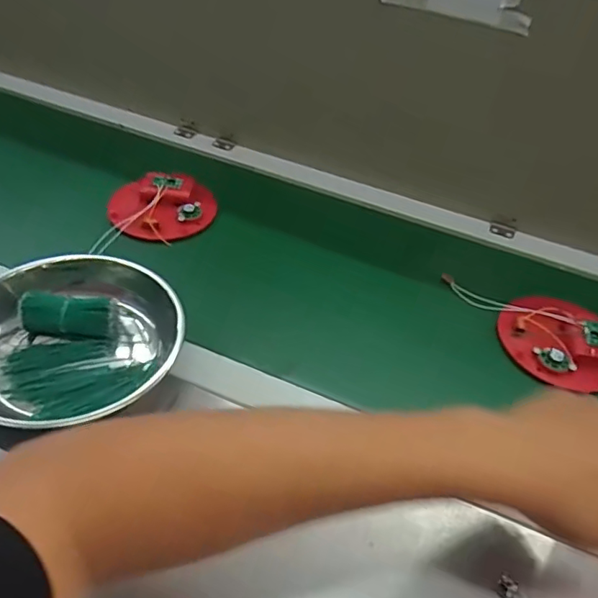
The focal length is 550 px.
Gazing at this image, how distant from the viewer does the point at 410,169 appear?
25.89 inches

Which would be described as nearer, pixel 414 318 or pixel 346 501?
pixel 346 501

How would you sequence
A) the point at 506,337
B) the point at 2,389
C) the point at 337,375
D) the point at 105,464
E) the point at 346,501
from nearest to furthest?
the point at 105,464 < the point at 346,501 < the point at 2,389 < the point at 506,337 < the point at 337,375

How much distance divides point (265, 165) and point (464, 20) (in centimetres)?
30.2

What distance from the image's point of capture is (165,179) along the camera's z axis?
0.665 metres

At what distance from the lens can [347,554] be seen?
48.8cm

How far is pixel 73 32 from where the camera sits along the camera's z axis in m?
0.847

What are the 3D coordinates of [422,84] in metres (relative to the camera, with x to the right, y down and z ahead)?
(0.137, -0.238, 0.613)

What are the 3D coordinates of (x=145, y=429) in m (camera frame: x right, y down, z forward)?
(-0.078, 0.066, 0.281)

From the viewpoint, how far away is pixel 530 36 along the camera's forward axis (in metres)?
0.562

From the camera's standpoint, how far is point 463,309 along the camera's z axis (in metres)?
0.603

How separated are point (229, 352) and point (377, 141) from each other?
0.995ft

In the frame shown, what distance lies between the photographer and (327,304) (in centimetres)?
63.2

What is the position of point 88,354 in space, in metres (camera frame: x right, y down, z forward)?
(-0.184, 0.049, 0.486)

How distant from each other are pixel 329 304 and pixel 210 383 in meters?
0.214

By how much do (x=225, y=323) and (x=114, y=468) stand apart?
0.345 m

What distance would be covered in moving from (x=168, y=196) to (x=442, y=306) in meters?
0.335

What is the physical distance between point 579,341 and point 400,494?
0.318m

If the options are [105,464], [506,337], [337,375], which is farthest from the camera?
[337,375]

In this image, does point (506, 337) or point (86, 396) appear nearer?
point (86, 396)

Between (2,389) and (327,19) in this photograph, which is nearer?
(2,389)

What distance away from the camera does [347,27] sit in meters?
0.618

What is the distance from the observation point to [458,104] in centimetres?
61.2
